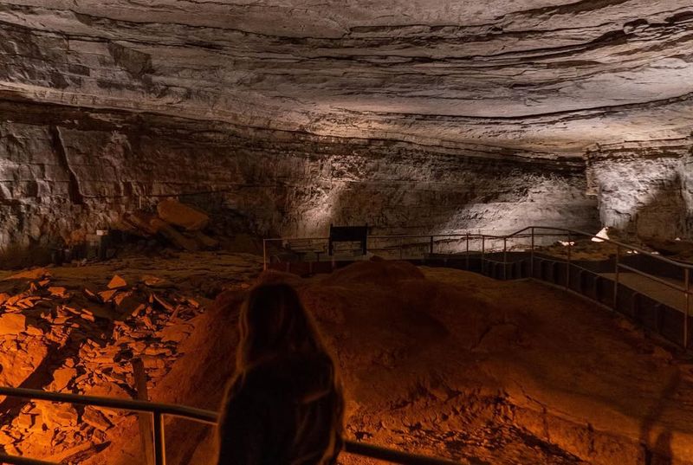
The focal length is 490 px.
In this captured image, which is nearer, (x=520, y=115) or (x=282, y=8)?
(x=282, y=8)

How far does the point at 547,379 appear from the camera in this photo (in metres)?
5.79

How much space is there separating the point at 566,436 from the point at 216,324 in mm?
5061

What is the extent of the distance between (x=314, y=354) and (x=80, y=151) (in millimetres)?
14581

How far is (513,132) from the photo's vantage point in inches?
650

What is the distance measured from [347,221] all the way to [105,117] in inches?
359

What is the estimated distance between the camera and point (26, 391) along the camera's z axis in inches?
108

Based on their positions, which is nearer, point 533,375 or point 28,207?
point 533,375

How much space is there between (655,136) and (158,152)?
15.9m

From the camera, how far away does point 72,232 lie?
1384cm

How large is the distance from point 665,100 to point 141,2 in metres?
12.3

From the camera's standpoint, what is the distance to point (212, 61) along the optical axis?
34.0ft

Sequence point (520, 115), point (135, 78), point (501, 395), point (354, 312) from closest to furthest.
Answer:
point (501, 395), point (354, 312), point (135, 78), point (520, 115)

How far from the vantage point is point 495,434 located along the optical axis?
17.9ft

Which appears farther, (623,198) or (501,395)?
(623,198)

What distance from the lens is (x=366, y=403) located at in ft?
19.4

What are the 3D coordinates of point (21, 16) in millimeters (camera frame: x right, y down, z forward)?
(-5823, -3861, 8734)

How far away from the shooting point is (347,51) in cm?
950

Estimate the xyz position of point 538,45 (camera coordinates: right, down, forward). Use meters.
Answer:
(3.53, -3.45, 8.98)

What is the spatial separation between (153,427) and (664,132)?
17.4m

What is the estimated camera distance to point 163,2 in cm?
762

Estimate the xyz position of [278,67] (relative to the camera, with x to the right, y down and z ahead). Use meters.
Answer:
(-1.48, -3.61, 10.64)

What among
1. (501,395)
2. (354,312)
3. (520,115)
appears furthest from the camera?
(520,115)
